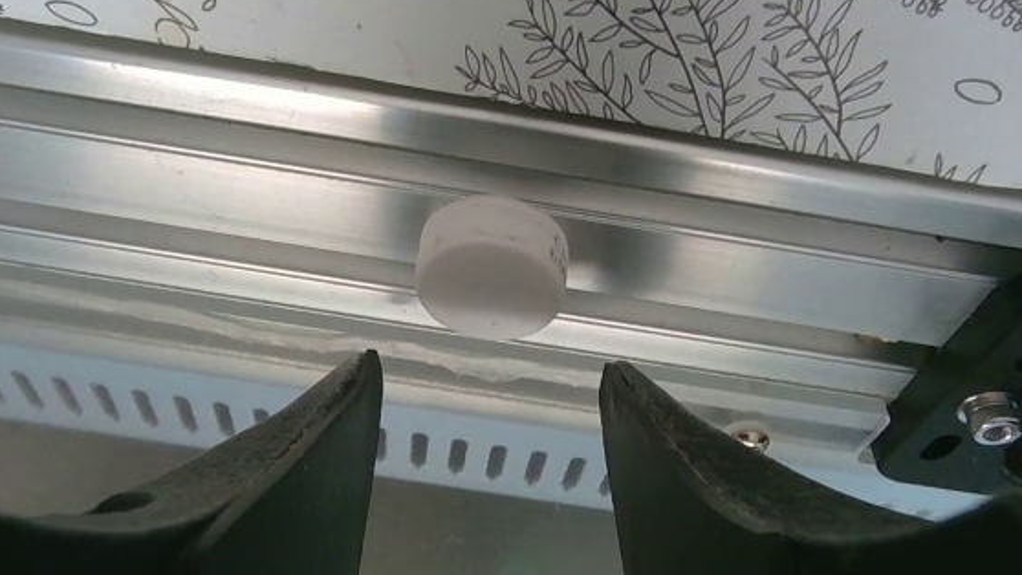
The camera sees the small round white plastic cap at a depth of 13.7 cm.
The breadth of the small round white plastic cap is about 2.8 cm.
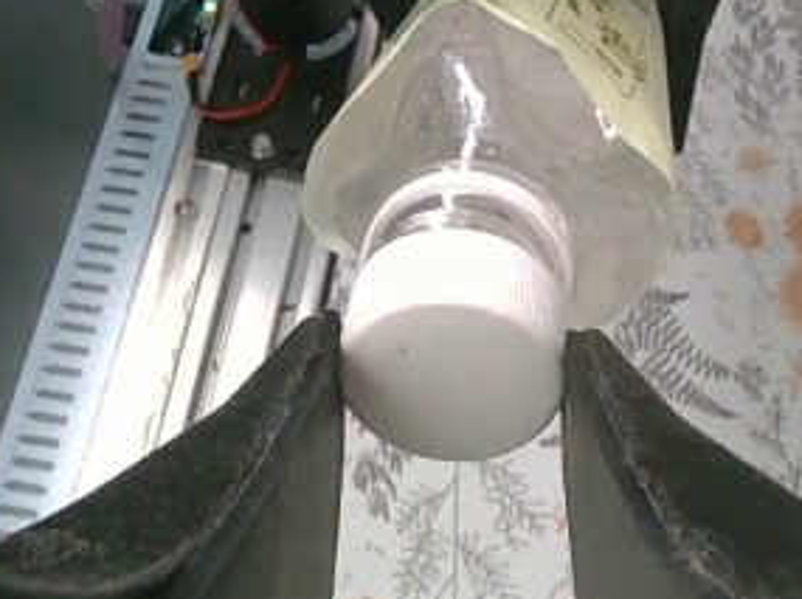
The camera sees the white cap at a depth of 13.3 cm.
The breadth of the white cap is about 2.7 cm.
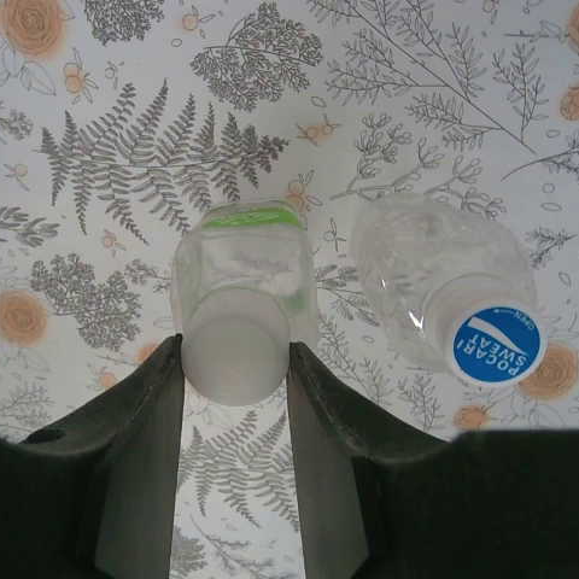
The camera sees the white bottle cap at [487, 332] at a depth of 13.9 cm.
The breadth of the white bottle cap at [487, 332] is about 2.7 cm.
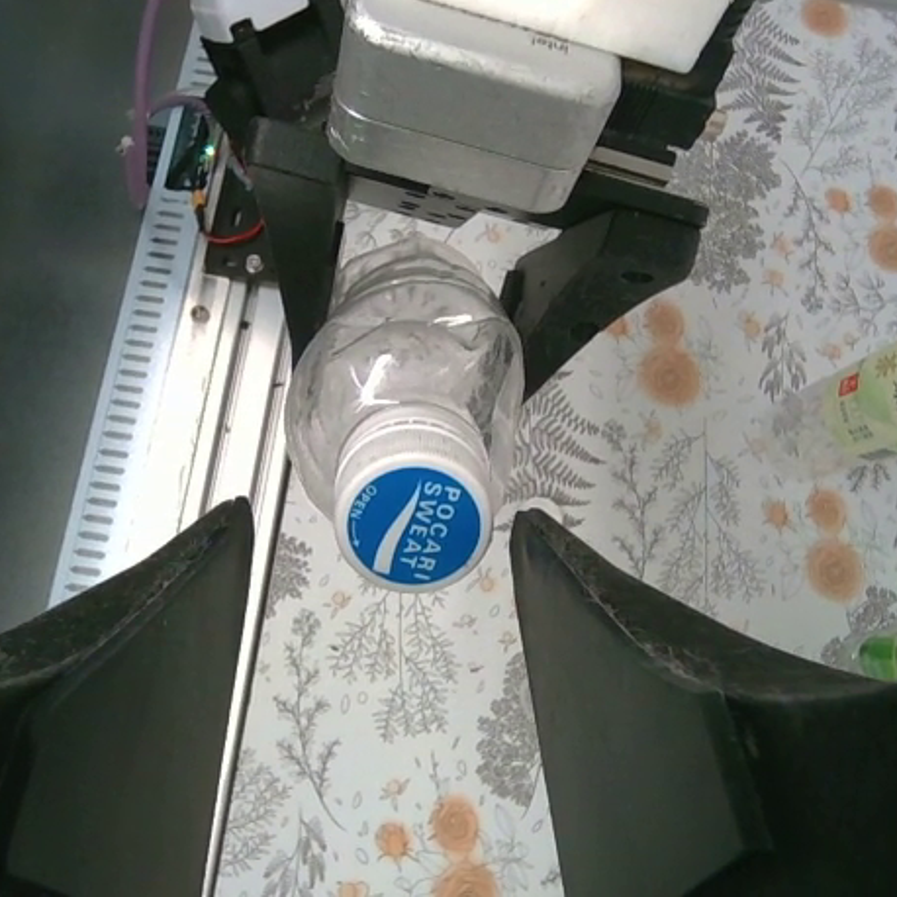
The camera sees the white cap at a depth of 13.9 cm.
